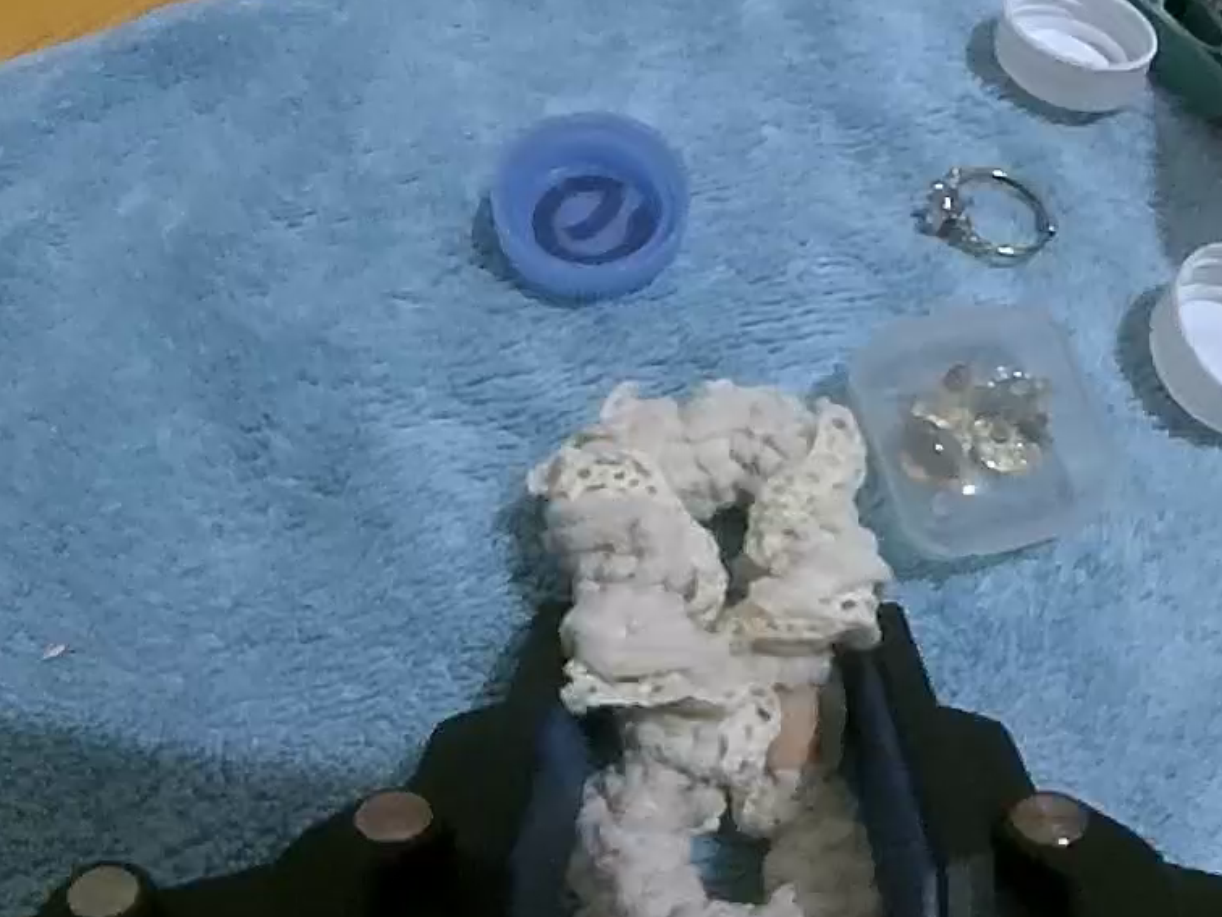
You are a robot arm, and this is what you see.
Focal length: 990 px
Prompt: Would pulling the blue towel near <71, 390> to the right bring it closer to the centre of the photo? Format: JSON
Response: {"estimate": "yes"}

Prompt: From the viewpoint of someone looking out from the camera, is the blue towel near <71, 390> on their left or right? Format: JSON
Response: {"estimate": "left"}

